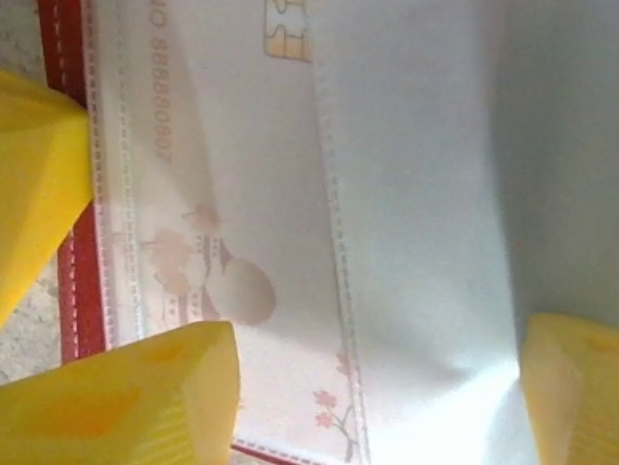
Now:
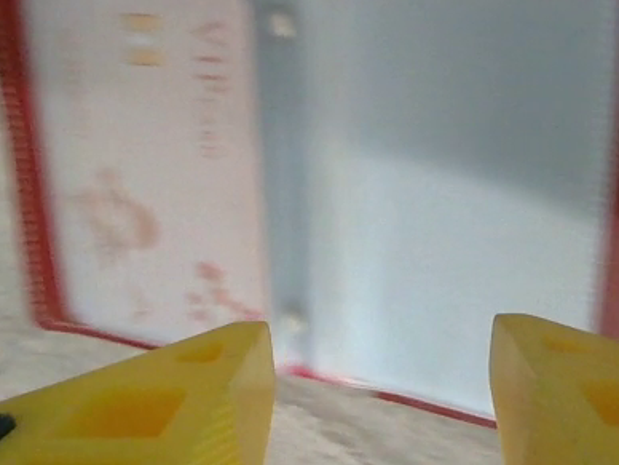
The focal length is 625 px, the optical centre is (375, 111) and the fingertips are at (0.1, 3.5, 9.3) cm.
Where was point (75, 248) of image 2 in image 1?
[142, 312]
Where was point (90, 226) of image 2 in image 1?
[169, 285]
